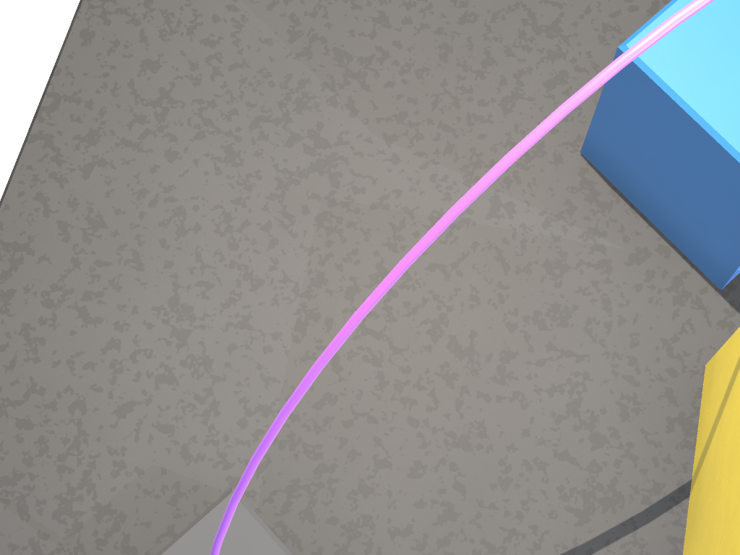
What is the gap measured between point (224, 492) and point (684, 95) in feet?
0.83

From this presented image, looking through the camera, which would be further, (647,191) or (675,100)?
(647,191)

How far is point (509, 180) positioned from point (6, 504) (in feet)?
0.86

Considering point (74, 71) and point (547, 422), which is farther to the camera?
point (74, 71)

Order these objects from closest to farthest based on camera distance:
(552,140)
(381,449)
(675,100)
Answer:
(675,100), (381,449), (552,140)

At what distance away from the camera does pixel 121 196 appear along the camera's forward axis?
684 mm

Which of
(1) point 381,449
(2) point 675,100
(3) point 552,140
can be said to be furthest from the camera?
(3) point 552,140

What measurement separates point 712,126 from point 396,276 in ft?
0.59

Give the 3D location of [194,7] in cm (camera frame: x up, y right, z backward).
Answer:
(12.7, -8.3, -71.2)

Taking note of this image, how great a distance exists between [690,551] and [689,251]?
0.13 meters

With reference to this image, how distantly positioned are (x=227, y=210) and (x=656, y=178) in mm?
191

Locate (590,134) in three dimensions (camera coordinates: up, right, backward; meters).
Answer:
(0.063, 0.097, -0.664)

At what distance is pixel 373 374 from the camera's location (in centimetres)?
65.9

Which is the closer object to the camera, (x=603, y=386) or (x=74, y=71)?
(x=603, y=386)

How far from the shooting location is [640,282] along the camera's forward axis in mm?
672

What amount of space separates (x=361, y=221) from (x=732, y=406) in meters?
0.19

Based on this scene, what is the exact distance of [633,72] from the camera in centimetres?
58.8

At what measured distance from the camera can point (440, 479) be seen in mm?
646

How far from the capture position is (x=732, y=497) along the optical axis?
55.7cm

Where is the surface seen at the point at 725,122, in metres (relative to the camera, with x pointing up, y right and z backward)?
(0.059, 0.135, -0.572)

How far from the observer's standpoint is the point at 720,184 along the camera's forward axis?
23.46 inches

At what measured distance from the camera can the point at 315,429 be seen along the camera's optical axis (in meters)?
0.65

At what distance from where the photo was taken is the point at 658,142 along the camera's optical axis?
24.18 inches
